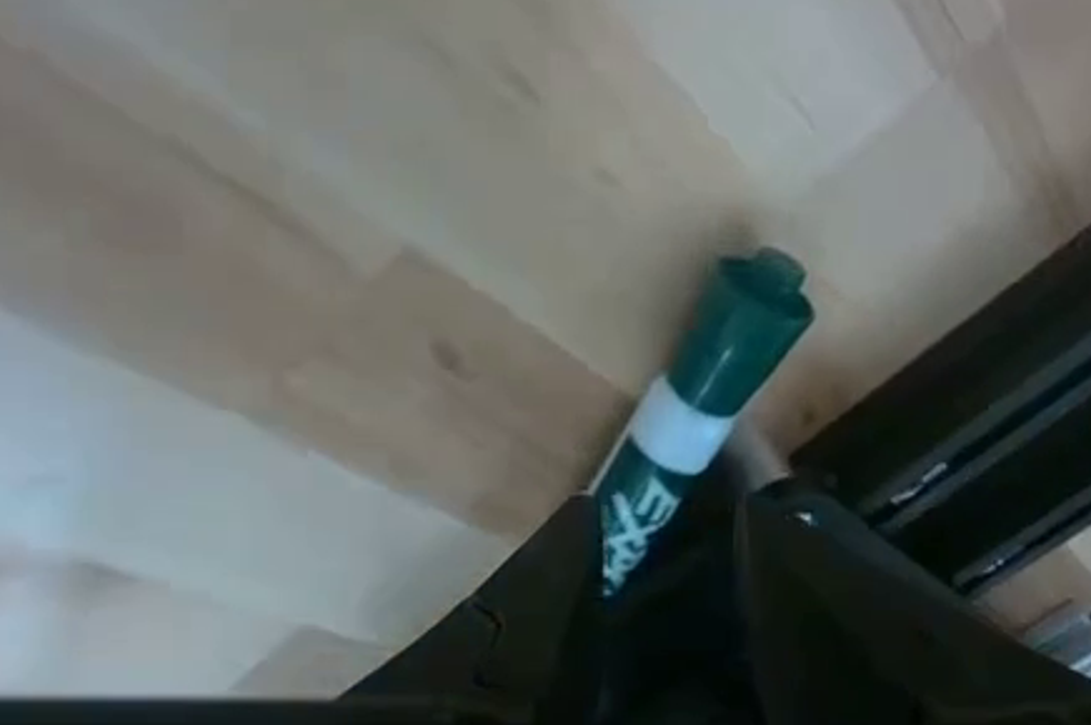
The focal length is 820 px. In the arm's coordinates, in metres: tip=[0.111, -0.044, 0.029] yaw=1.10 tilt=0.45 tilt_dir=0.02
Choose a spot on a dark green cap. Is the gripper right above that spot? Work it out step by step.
Dark green cap: pixel (751, 318)
Where the gripper would land: (595, 313)
Error right in the picture ≈ 0.023 m
Error up in the picture ≈ 0.005 m
Picture right, in the arm's axes = (cos(yaw), sin(yaw)) = (cos(1.10), sin(1.10)) = (0.454, 0.891)
Picture up, in the arm's axes = (-sin(yaw), cos(yaw)) = (-0.891, 0.454)
Move = error right × picture right + error up × picture up = 0.023 × (0.454, 0.891) + 0.005 × (-0.891, 0.454) = (0.006, 0.023) m
New position = tip + move = (0.111, -0.044) + (0.006, 0.023) = (0.117, -0.021) m
Length of the move = √(0.006² + 0.023²) = 0.024 m
Lined up (within 0.02 m)? 0.024 ≥ 0.02, so no
